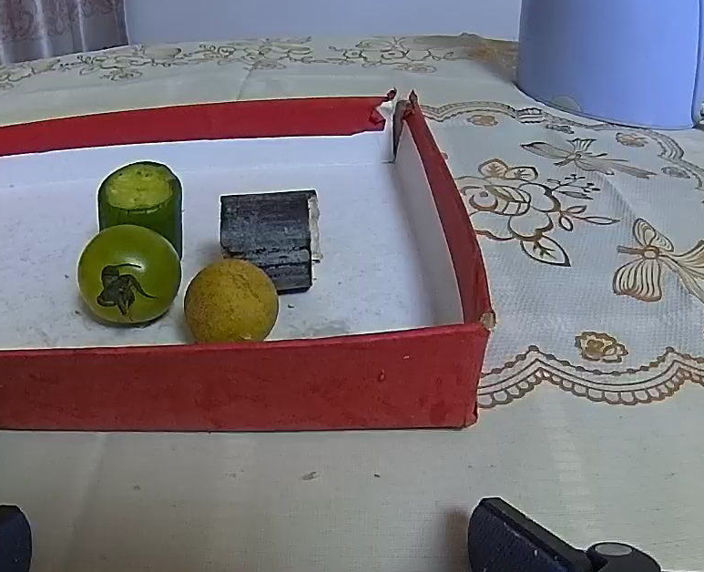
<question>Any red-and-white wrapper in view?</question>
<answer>no</answer>
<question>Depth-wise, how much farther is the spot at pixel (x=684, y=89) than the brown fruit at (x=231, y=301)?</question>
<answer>about 8.9 inches</answer>
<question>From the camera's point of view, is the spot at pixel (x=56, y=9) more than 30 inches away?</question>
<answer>yes</answer>
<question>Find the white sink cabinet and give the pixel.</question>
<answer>not in the image</answer>
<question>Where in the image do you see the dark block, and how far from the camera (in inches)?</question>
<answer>(x=269, y=239), 8.7 inches</answer>
